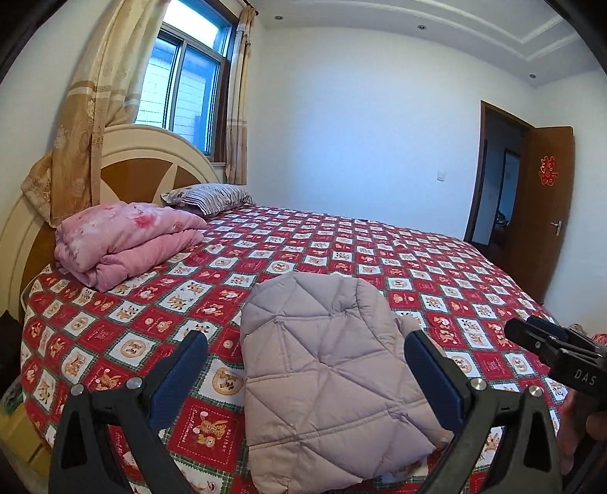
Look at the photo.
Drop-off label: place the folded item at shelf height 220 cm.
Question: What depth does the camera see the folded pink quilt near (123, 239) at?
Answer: 52.4 cm

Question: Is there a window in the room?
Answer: Yes, there is a window in the room.

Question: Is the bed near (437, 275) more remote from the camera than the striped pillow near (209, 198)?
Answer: no

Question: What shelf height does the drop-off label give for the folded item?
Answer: 220 cm

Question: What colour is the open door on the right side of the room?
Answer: Brown

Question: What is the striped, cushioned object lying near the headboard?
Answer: A pillow

